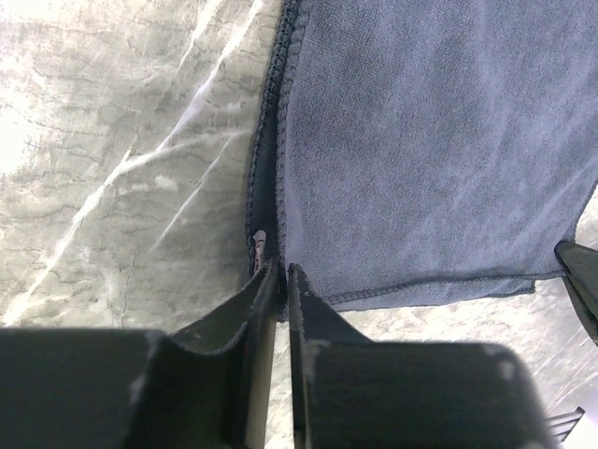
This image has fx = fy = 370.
the depth at the towel seen at (429, 140)? Reply in plain English. It may not be in the frame, in which case answer "NOT_FOUND".
The camera depth at the towel seen at (429, 140) is 0.190 m.
What distance separates the spot at pixel (180, 136) from the camera? Reply in plain English.
The spot at pixel (180, 136) appears at a camera distance of 0.140 m.
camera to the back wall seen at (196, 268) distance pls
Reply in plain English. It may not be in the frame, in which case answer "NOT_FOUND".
NOT_FOUND
